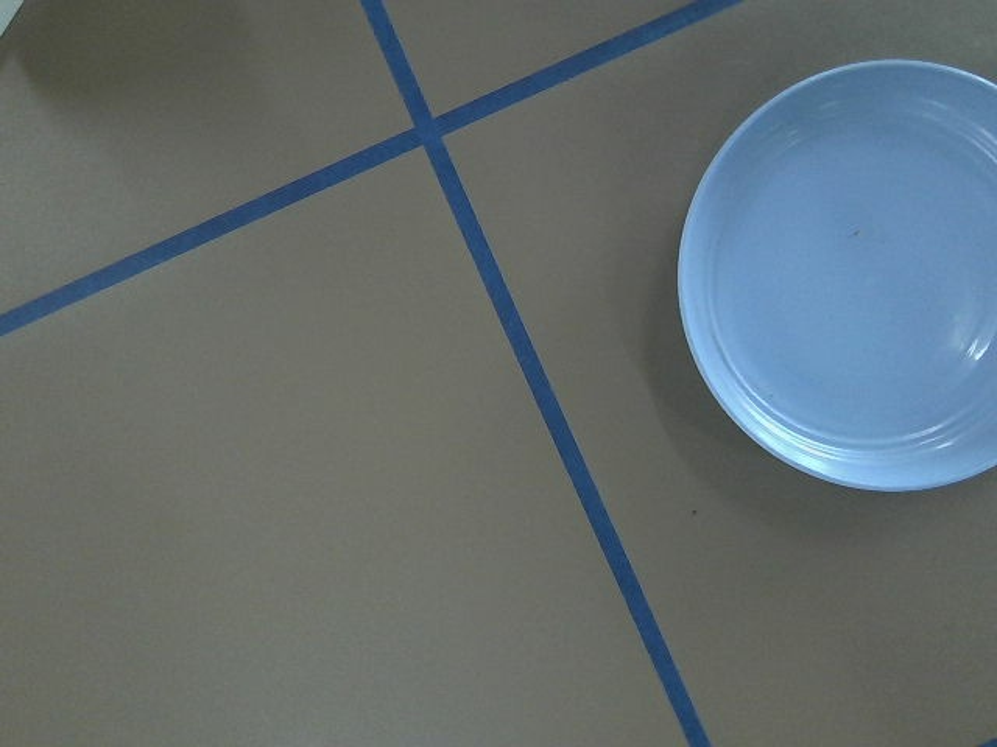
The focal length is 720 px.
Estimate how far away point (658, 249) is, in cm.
36.6
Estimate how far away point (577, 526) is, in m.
0.37
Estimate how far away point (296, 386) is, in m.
0.37
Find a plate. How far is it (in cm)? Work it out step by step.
Pixel: (838, 252)
Edges: (838, 69), (838, 483)
Size in the image = 483 - 69 = 414 px
Real size: about 20.0 cm
Depth = focal length * real size / size in the image = 720 * 20.0 / 414 = 34.8 cm
